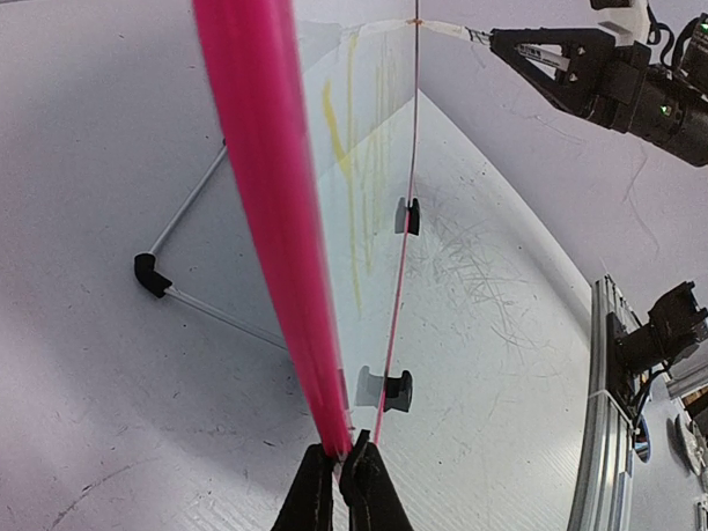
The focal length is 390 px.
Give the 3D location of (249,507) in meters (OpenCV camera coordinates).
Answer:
(-0.048, 0.113, 0.156)

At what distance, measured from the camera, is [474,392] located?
0.953ft

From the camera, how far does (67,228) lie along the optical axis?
0.568 ft

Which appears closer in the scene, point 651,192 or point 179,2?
point 179,2

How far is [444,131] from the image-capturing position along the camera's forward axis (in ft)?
1.91

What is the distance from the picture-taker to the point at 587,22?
1.546 feet

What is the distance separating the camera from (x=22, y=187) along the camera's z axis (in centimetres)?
16.4

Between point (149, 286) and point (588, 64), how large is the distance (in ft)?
1.00

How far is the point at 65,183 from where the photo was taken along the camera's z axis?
183 millimetres

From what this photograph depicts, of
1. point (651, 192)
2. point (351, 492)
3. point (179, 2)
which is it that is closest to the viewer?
point (351, 492)

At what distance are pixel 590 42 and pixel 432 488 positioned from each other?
0.31m

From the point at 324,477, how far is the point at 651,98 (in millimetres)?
305

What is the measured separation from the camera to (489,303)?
1.228 ft

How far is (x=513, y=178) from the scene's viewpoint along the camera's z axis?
0.65m

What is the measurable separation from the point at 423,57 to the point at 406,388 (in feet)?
2.01

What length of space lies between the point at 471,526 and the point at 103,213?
0.987 ft

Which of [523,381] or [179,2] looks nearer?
[523,381]

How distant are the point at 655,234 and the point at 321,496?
2.389ft

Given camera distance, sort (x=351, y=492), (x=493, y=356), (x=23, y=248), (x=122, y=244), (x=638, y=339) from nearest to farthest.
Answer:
(x=351, y=492) < (x=23, y=248) < (x=122, y=244) < (x=493, y=356) < (x=638, y=339)

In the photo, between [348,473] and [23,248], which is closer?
[348,473]

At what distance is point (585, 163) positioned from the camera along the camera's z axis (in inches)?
22.54

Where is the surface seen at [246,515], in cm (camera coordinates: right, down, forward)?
(-4.9, 11.6, 15.3)

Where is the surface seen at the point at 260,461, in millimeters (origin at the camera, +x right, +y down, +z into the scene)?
(-45, 96, 173)
